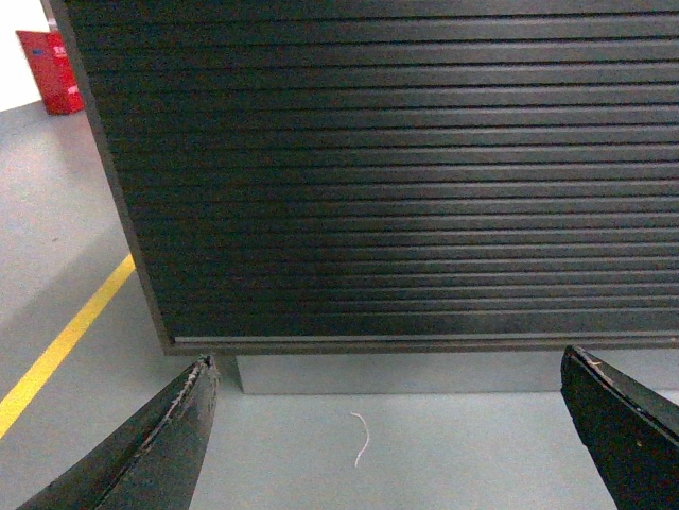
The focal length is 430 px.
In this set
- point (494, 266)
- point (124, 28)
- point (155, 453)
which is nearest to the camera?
point (155, 453)

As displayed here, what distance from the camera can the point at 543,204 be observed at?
20.92 inches

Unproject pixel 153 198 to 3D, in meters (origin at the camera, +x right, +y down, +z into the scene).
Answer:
(-0.249, -0.082, 0.535)

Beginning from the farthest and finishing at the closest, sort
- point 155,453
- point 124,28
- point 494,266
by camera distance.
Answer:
point 494,266 > point 124,28 > point 155,453

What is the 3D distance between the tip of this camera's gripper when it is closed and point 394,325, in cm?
53.1

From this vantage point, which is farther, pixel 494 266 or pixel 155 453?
pixel 494 266

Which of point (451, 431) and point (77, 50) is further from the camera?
point (451, 431)

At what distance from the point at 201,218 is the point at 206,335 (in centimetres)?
19.0

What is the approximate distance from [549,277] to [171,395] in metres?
0.584

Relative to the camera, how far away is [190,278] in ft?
1.949

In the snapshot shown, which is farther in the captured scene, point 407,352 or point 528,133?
point 407,352

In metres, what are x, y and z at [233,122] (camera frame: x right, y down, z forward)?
(-0.133, -0.161, 0.486)

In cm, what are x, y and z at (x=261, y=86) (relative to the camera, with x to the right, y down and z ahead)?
(-9.7, -19.4, 46.6)

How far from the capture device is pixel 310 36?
441 mm

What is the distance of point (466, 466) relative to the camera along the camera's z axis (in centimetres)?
65.5

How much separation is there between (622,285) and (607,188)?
0.153 m

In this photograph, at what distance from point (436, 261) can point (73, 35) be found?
0.488 metres

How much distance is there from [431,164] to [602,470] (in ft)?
1.499

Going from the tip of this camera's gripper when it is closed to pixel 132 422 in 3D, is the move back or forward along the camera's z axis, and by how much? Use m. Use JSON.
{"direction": "back", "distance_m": 0.022}

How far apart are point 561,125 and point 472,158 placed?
0.342 ft

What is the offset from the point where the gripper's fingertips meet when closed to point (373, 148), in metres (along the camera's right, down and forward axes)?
(0.019, -0.159, 0.403)

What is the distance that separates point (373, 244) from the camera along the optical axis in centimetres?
56.7

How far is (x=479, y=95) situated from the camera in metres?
0.469

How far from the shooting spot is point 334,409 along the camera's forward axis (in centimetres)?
74.7

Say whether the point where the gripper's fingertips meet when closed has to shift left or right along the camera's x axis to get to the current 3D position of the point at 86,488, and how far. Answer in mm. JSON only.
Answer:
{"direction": "left", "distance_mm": 49}

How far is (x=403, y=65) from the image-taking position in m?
0.457

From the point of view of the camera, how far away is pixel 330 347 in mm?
647
